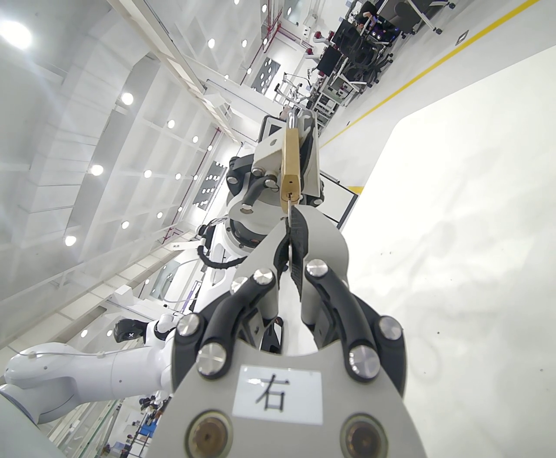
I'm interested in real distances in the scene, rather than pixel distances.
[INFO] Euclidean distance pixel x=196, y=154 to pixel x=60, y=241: 404 cm.
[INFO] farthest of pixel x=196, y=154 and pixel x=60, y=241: Pixel x=196, y=154.
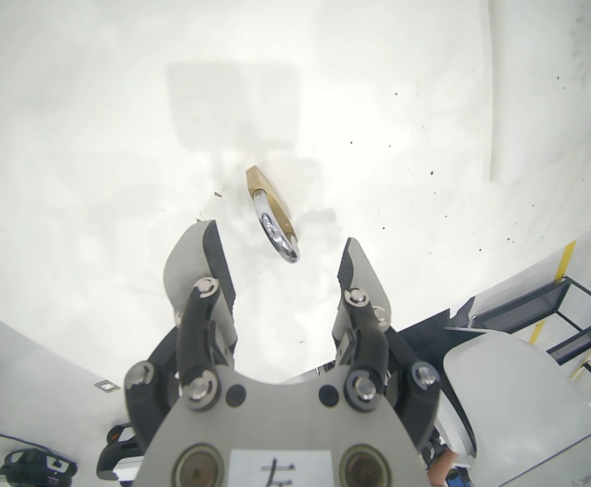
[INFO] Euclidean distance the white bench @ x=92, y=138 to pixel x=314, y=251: 16 cm.
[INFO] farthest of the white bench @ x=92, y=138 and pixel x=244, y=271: Pixel x=244, y=271.
